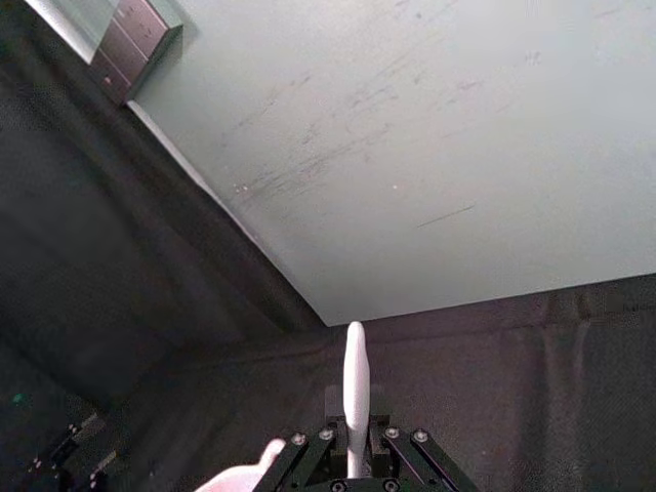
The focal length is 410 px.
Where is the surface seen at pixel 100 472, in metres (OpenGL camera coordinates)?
(-0.232, -0.232, -0.410)

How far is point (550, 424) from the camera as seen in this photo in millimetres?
273

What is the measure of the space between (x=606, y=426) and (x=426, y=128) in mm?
492

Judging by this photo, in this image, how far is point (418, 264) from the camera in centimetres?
82.5

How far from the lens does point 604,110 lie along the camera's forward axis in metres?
0.52

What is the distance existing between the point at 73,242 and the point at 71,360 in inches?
9.72

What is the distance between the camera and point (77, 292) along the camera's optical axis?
0.85 m

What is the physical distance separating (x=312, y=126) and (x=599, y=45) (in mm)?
432

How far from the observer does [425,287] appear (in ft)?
2.81

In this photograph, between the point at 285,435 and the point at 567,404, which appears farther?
the point at 285,435

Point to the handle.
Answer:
[354, 381]

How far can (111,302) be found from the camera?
2.908 ft

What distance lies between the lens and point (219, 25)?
67.7 centimetres

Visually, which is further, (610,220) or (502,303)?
(610,220)

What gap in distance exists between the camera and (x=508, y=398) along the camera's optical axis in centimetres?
30.8

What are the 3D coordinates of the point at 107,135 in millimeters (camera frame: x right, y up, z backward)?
(-473, 238, -860)

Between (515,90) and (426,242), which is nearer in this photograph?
(515,90)

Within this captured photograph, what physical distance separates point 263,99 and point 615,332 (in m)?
0.64
